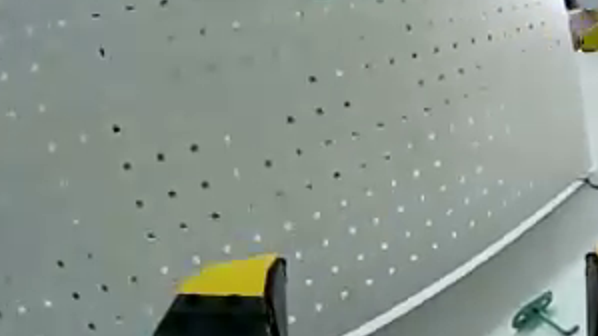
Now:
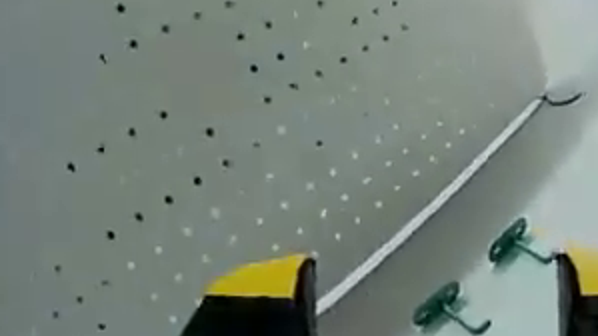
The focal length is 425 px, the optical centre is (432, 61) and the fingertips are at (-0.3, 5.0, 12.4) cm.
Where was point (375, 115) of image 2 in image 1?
[425, 174]
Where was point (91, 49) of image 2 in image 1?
[164, 63]
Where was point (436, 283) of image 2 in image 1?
out of view
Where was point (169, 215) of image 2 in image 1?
[211, 230]
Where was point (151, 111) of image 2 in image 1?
[213, 133]
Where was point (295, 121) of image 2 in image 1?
[349, 166]
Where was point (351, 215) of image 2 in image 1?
[386, 264]
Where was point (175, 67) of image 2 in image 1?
[242, 97]
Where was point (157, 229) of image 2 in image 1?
[197, 240]
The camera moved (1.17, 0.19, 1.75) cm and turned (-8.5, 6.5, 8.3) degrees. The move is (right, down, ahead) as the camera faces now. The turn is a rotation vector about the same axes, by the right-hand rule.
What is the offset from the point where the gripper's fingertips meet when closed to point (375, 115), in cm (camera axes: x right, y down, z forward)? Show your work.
Match in image 1: (425, 174)
Lens distortion: too large to triangulate
Depth by eye: about 36.8 cm
Right of the camera = (x - centre x) * depth / focal length = (375 - 432) * 36.8 / 425 = -4.9 cm
Down from the camera = (y - centre y) * depth / focal length = (115 - 61) * 36.8 / 425 = 4.7 cm
Offset = (right, down, depth) - fingertips = (-4.9, 4.7, 36.8) - (-0.3, 5.0, 12.4) = (-4.6, -0.3, 24.4) cm
Between the fingers? no
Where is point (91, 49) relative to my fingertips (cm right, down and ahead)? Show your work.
Match in image 1: (164, 63)
Lens distortion: too large to triangulate
Depth by eye: about 20.5 cm
Right of the camera: about -21.7 cm
Down from the camera: about -0.8 cm
Offset = (right, down, depth) - fingertips = (-21.7, -0.8, 20.5) - (-0.3, 5.0, 12.4) = (-21.4, -5.8, 8.1) cm
Between the fingers? no
